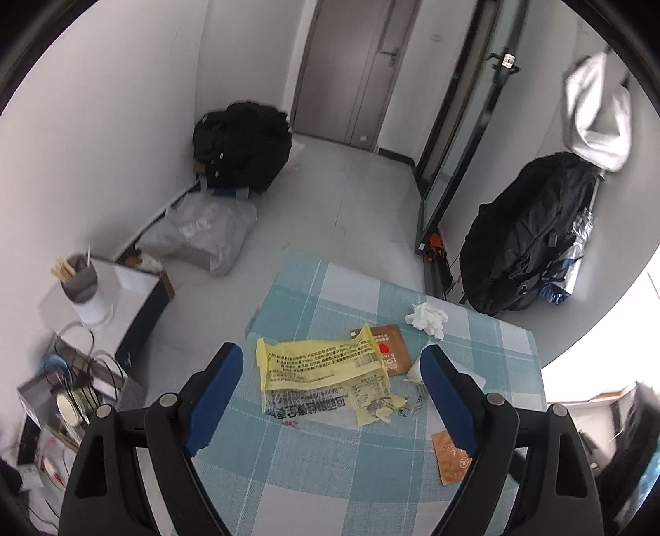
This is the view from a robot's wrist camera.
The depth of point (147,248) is 27 in.
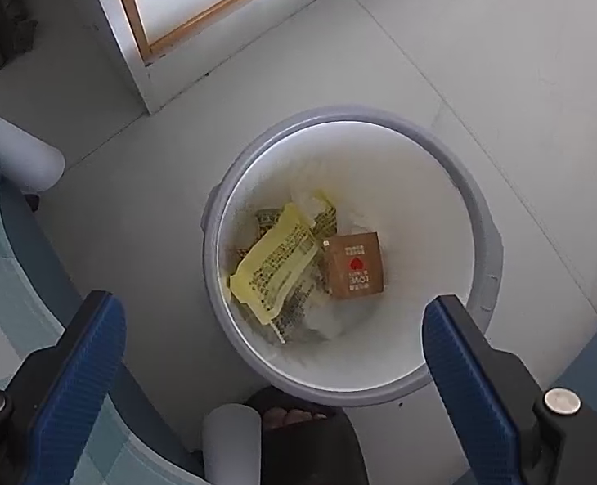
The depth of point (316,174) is 18 in.
